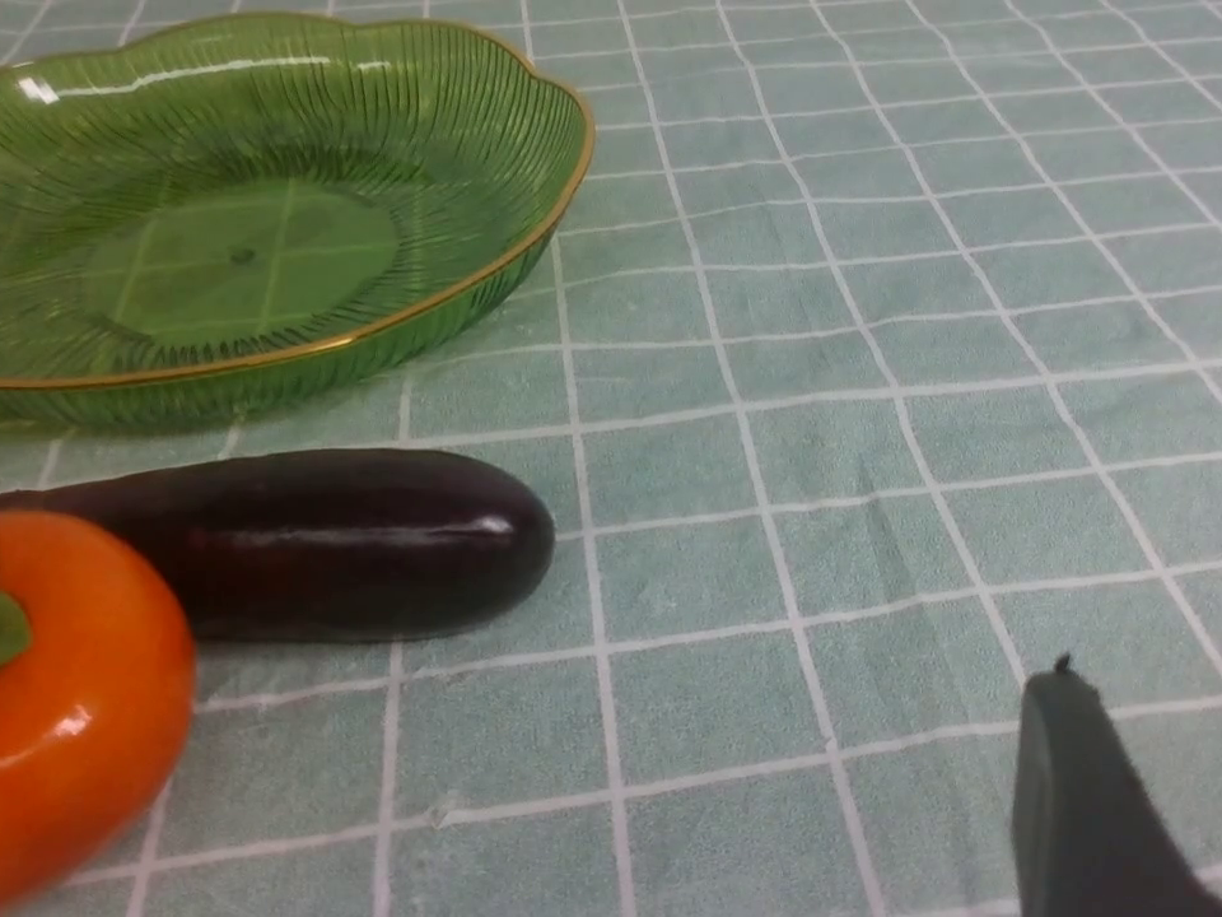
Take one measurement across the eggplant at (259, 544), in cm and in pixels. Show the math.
True span ≈ 4.4 cm
Edges: (259, 456), (259, 642)
Span in pixels = 642 - 456 = 186 px
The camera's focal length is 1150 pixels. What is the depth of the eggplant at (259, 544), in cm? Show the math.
Depth = focal length * true span / span in pixels = 1150 * 4.4 / 186 = 27.2 cm
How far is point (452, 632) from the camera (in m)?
0.283
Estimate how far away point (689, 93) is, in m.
0.513
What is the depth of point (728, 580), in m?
0.297
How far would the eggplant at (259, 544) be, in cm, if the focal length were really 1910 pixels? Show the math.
Depth = focal length * true span / span in pixels = 1910 * 4.4 / 186 = 45.2 cm
